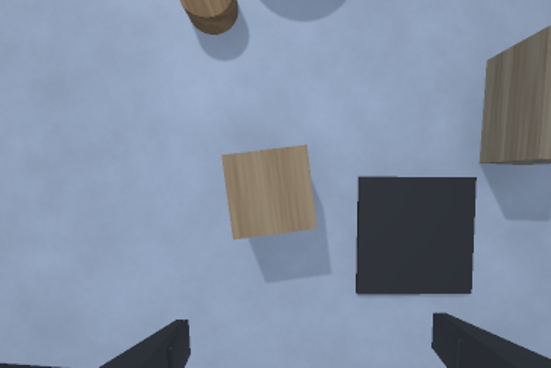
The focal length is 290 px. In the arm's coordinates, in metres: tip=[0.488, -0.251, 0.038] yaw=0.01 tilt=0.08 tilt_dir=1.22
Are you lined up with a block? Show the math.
Block: at (270, 191)
Where the gripper would land: (293, 252)
Error right in the picture ≈ -0.017 m
Error up in the picture ≈ 0.054 m
Picture right, in the arm's axes = (cos(yaw), sin(yaw)) = (cos(0.01), sin(0.01)) = (1.000, 0.010)
Picture up, in the arm's axes = (-sin(yaw), cos(yaw)) = (-0.010, 1.000)
Move = error right × picture right + error up × picture up = -0.017 × (1.000, 0.010) + 0.054 × (-0.010, 1.000) = (-0.018, 0.054) m
New position = tip + move = (0.488, -0.251) + (-0.018, 0.054) = (0.470, -0.197) m
Distance to move = √((-0.018)² + 0.054²) = 0.057 m
Lined up (within 0.02 m)? 0.057 ≥ 0.02, so no
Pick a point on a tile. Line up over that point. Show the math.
Tile: at (415, 235)
Where the gripper would land: (293, 252)
Error right in the picture ≈ 0.102 m
Error up in the picture ≈ 0.013 m
Picture right, in the arm's axes = (cos(yaw), sin(yaw)) = (cos(0.01), sin(0.01)) = (1.000, 0.010)
Picture up, in the arm's axes = (-sin(yaw), cos(yaw)) = (-0.010, 1.000)
Move = error right × picture right + error up × picture up = 0.102 × (1.000, 0.010) + 0.013 × (-0.010, 1.000) = (0.102, 0.014) m
New position = tip + move = (0.488, -0.251) + (0.102, 0.014) = (0.590, -0.237) m
Distance to move = √(0.102² + 0.014²) = 0.103 m
Lined up already (within 0.02 m)? 0.103 ≥ 0.02, so no
